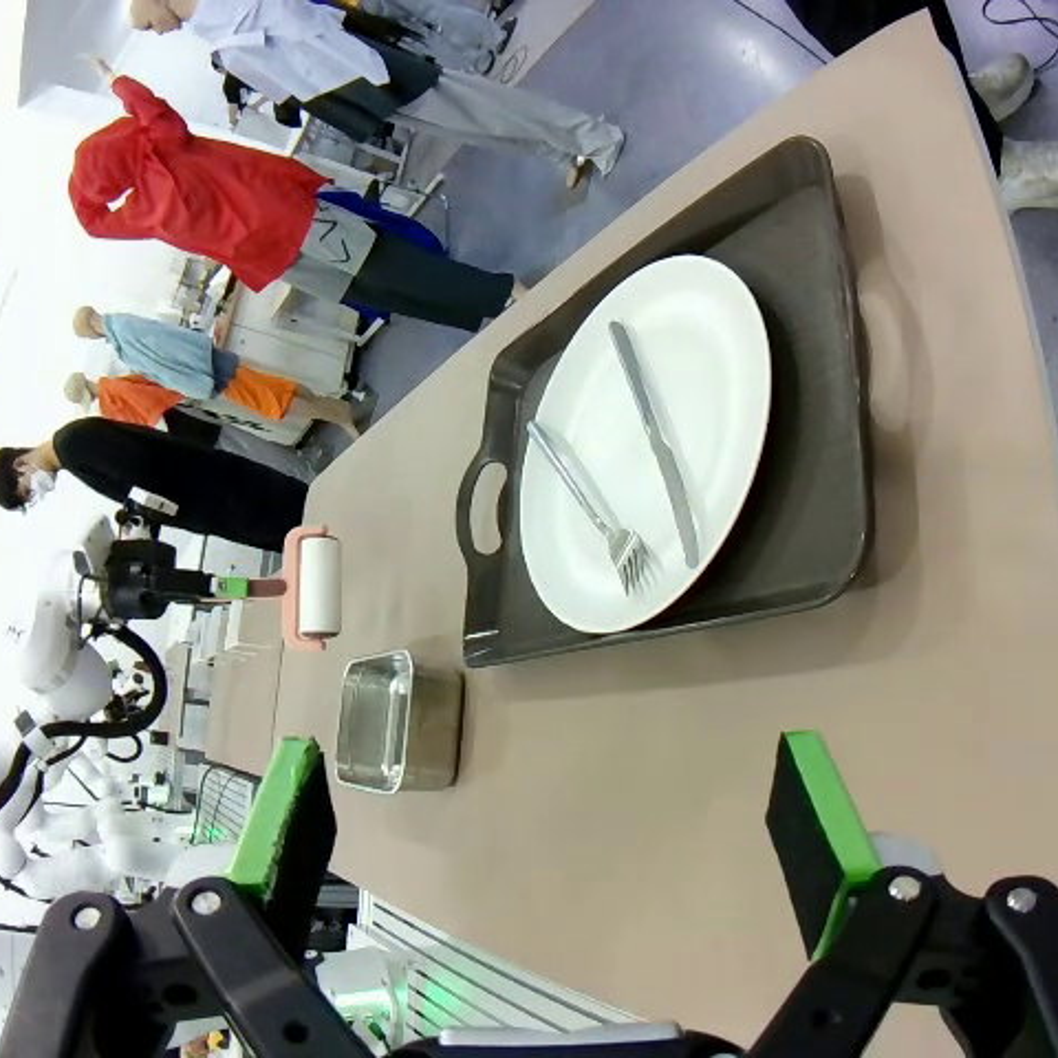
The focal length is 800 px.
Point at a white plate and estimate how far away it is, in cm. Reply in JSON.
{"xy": [691, 318], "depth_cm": 50.4}
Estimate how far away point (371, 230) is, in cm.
228.2
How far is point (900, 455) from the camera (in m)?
0.368
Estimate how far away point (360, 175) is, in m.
4.070
